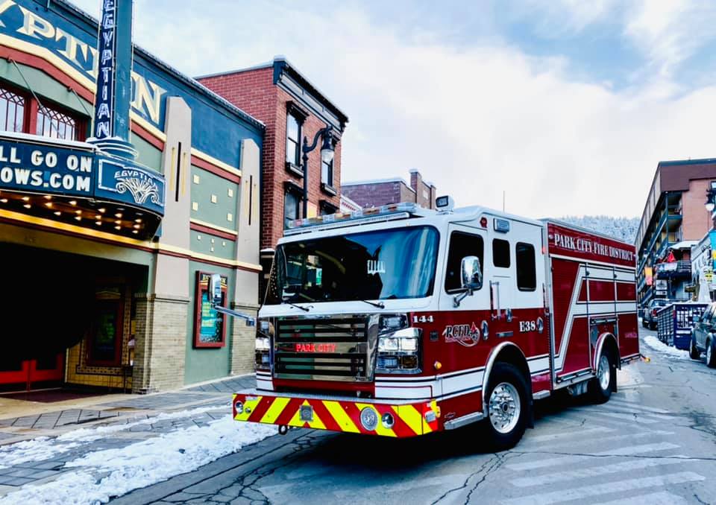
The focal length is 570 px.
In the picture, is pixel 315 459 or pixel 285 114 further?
pixel 285 114

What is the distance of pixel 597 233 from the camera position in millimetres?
9609

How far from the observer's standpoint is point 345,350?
5664 millimetres

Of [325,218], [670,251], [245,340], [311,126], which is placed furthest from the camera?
[670,251]

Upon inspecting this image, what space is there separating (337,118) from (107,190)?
1425 cm

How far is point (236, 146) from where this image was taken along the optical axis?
51.9ft

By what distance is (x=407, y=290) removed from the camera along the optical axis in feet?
18.5

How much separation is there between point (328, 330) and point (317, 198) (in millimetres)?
14743

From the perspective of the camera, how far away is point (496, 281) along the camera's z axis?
670 cm

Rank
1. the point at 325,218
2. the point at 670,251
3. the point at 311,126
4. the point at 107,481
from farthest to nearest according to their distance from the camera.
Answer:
the point at 670,251, the point at 311,126, the point at 325,218, the point at 107,481

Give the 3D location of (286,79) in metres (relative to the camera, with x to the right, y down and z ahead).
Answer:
(-2.25, -5.41, 17.91)

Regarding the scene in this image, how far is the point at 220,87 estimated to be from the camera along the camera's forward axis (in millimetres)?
18359

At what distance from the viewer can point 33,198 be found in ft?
28.8

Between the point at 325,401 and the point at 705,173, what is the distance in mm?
74382

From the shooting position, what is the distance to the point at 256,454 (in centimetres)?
692

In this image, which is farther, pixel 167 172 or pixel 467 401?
pixel 167 172

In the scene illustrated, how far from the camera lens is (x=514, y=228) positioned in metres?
7.14

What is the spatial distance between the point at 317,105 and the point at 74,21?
10.3m

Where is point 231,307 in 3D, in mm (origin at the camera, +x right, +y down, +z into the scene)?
(-3361, 1477, 15258)

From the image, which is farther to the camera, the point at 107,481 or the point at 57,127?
the point at 57,127

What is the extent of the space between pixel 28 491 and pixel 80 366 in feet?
27.9

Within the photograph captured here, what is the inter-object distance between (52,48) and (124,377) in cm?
675

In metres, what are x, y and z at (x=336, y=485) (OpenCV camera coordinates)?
(-0.21, 2.25, 5.54)
